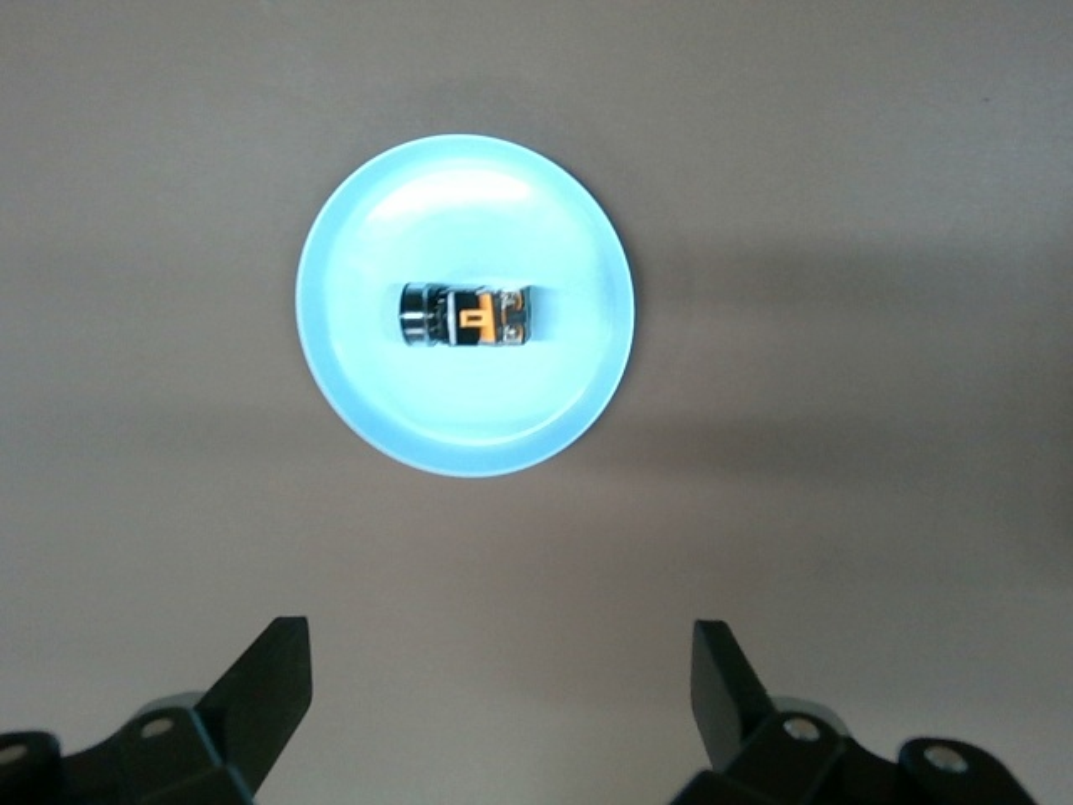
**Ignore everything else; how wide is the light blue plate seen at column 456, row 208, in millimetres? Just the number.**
184

